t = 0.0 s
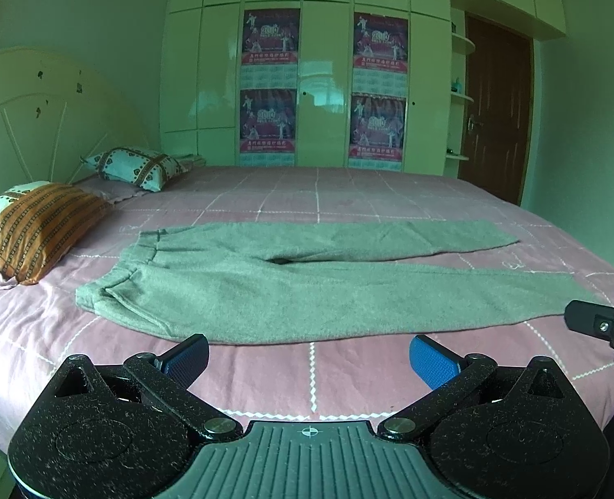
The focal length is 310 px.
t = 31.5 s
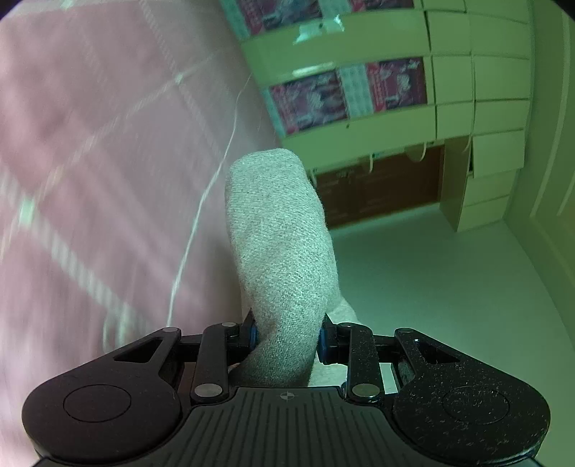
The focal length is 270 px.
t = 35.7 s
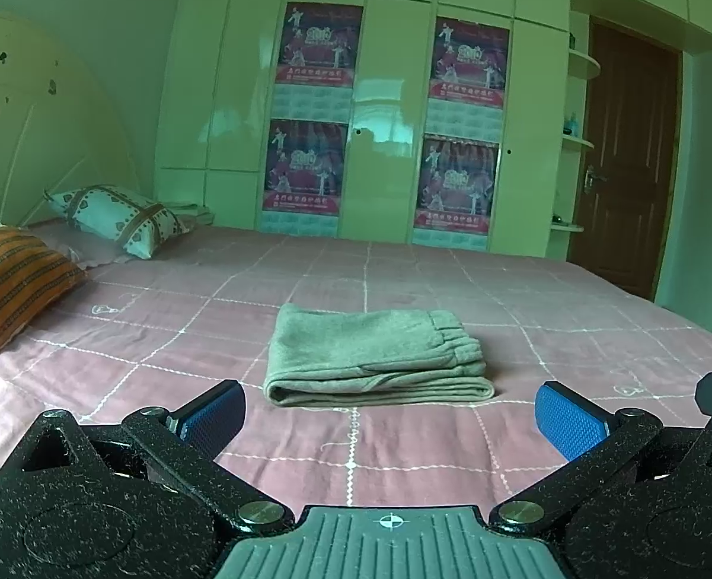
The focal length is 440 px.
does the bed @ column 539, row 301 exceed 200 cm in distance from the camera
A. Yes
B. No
B
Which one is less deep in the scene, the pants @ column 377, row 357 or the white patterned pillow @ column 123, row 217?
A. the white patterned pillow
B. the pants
B
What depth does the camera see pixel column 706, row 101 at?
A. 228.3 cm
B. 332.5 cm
A
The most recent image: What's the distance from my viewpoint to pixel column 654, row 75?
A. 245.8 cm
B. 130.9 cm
A
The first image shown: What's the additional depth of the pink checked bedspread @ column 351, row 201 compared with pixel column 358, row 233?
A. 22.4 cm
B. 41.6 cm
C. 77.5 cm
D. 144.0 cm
A
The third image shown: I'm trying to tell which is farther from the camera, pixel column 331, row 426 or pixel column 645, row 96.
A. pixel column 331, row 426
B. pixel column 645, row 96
B
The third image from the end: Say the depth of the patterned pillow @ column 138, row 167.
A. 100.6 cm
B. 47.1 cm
A
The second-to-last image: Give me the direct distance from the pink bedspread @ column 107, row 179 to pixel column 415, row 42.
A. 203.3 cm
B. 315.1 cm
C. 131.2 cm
A
